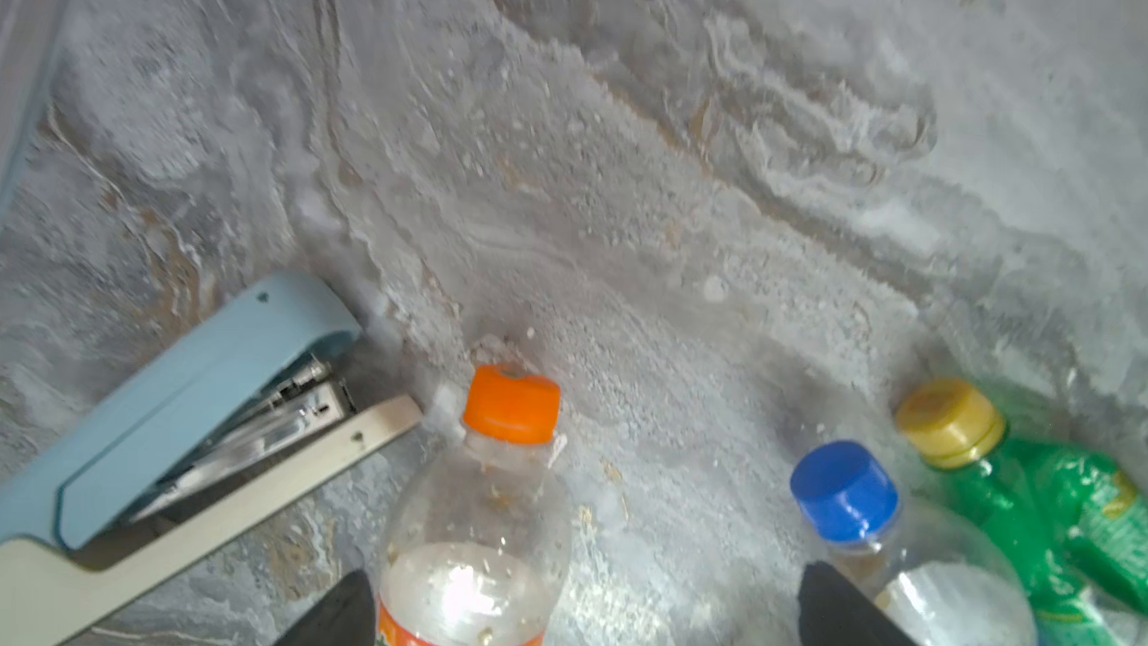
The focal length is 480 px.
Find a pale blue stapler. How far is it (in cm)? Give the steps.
Location: (65, 546)
Edges: (97, 406), (194, 561)
Span in the image = sqrt((194 - 97)^2 + (561 - 406)^2) = 183 px
True span: about 5.6 cm
Depth = focal length * true span / span in the image = 480 * 5.6 / 183 = 14.7 cm
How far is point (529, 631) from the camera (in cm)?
14.3
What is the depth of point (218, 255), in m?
0.185
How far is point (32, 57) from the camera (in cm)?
18.0
